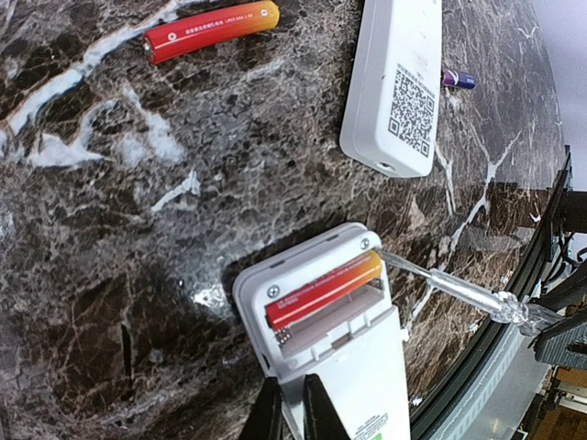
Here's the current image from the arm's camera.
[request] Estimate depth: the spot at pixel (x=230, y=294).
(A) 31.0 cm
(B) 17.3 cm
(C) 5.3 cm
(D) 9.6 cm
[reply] D
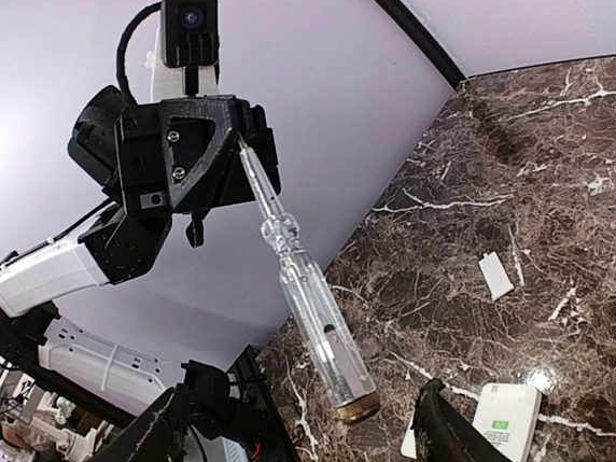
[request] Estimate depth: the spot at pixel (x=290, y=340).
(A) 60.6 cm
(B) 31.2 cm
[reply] A
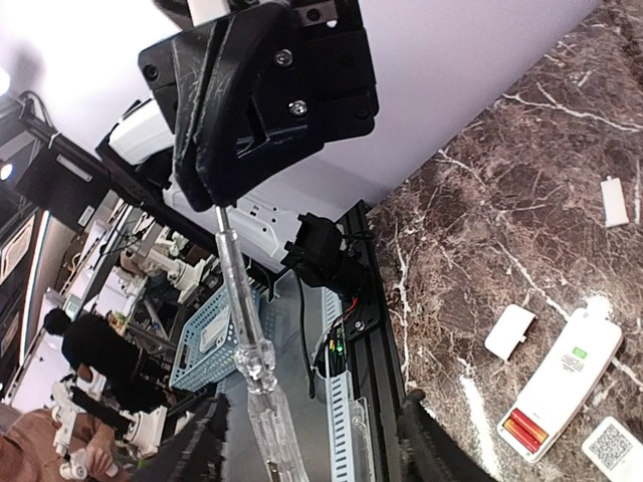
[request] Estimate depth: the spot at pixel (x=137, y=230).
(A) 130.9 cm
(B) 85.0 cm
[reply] B
